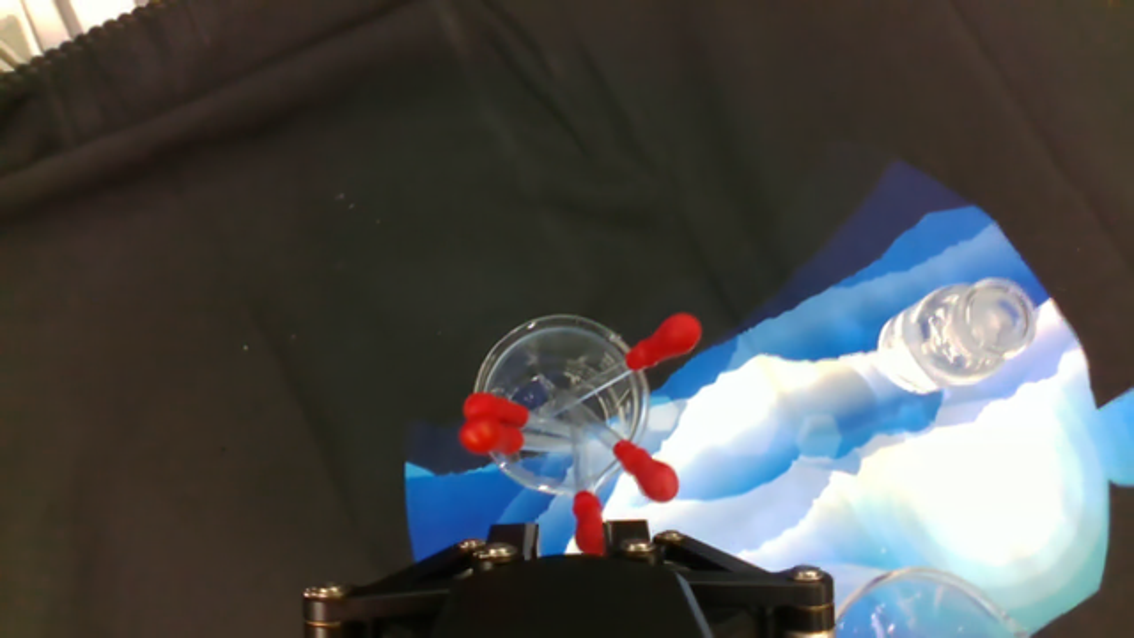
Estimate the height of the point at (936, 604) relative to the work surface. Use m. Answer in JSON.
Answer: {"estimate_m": 0.094}
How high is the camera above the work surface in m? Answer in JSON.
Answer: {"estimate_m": 0.412}
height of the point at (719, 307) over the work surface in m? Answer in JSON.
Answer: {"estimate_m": 0.000}
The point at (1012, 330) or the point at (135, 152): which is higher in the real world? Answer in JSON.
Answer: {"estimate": "point at (1012, 330)"}
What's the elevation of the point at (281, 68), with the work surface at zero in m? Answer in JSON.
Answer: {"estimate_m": 0.016}
